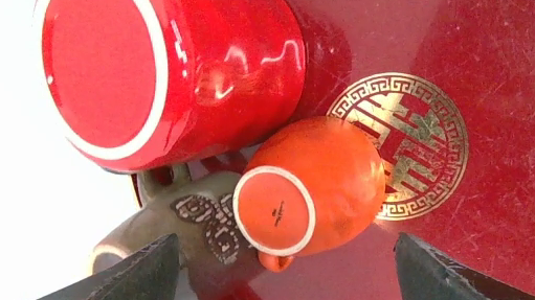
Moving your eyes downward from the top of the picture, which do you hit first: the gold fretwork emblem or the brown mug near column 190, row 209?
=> the gold fretwork emblem
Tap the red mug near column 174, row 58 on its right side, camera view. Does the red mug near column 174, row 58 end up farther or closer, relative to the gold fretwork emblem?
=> farther
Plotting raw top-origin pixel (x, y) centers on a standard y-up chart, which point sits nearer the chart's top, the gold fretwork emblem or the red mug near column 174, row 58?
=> the gold fretwork emblem
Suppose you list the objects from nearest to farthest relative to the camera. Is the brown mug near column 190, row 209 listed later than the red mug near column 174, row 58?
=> yes
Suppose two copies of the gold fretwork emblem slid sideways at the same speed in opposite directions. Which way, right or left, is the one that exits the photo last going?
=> left
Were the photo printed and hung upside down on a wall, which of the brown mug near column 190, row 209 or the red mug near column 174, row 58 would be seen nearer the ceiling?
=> the brown mug
